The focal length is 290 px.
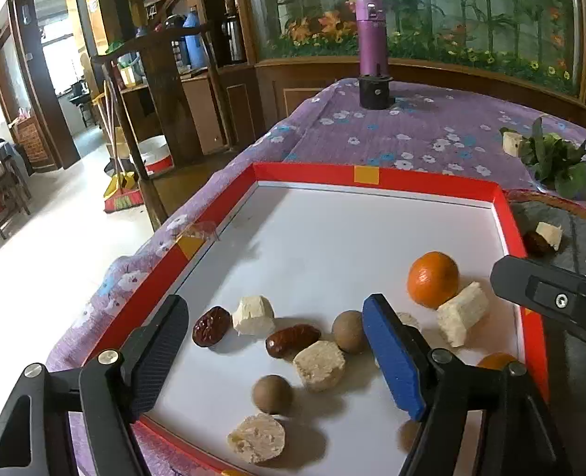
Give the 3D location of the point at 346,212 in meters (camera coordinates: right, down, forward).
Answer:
(0.049, -0.023, 0.259)

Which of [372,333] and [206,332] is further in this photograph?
[206,332]

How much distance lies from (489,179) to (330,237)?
0.23 metres

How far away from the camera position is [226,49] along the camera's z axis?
4.319ft

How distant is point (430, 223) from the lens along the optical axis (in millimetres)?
233

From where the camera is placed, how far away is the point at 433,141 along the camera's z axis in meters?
0.37

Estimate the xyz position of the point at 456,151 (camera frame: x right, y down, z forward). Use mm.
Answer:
(234, -117, 346)

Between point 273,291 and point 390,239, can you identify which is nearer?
point 273,291

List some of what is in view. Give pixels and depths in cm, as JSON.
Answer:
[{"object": "purple flask", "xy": [372, 52], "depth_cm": 48.4}, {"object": "red-rimmed white tray", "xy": [373, 178], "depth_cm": 26.5}]

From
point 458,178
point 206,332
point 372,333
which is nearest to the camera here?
point 372,333

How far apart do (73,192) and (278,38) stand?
7.438 ft

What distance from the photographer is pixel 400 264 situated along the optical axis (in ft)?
0.67

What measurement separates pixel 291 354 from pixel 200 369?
57mm

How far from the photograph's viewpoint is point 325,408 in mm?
134

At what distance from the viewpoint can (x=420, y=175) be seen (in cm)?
24.7

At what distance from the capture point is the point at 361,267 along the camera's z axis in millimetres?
208

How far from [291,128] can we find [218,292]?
296 millimetres

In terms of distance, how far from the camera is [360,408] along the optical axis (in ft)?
0.43
